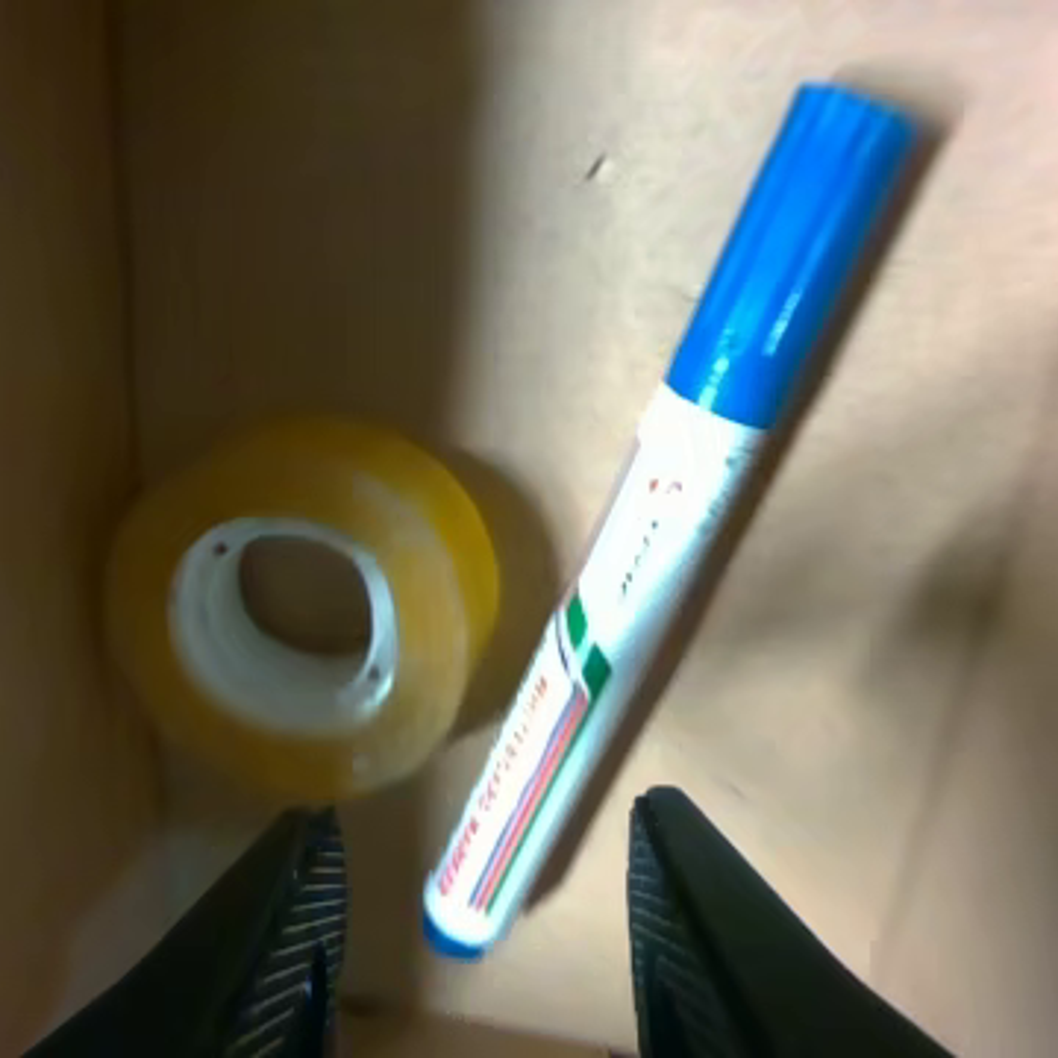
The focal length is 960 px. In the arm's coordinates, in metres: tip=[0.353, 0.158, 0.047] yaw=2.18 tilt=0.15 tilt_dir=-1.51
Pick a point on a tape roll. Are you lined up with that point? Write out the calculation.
Tape roll: at (321, 724)
Spot straight below the gripper: (530, 643)
Error right in the picture ≈ -0.033 m
Error up in the picture ≈ -0.016 m
Picture right, in the arm's axes = (cos(yaw), sin(yaw)) = (cos(2.18), sin(2.18)) = (-0.572, 0.820)
Picture up, in the arm's axes = (-sin(yaw), cos(yaw)) = (-0.820, -0.572)
Move = error right × picture right + error up × picture up = -0.033 × (-0.572, 0.820) + (-0.016) × (-0.820, -0.572) = (0.032, -0.018) m
New position = tip + move = (0.353, 0.158) + (0.032, -0.018) = (0.385, 0.140) m
Length of the move = √(0.032² + (-0.018)²) = 0.037 m
Lined up (within 0.02 m)? 0.037 ≥ 0.02, so no
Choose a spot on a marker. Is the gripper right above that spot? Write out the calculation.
Marker: at (841, 145)
Spot straight below the gripper: (530, 643)
Error right in the picture ≈ 0.035 m
Error up in the picture ≈ 0.069 m
Picture right, in the arm's axes = (cos(yaw), sin(yaw)) = (cos(2.18), sin(2.18)) = (-0.572, 0.820)
Picture up, in the arm's axes = (-sin(yaw), cos(yaw)) = (-0.820, -0.572)
Move = error right × picture right + error up × picture up = 0.035 × (-0.572, 0.820) + 0.069 × (-0.820, -0.572) = (-0.077, -0.011) m
New position = tip + move = (0.353, 0.158) + (-0.077, -0.011) = (0.276, 0.147) m
Length of the move = √((-0.077)² + (-0.011)²) = 0.078 m
Lined up (within 0.02 m)? 0.078 ≥ 0.02, so no
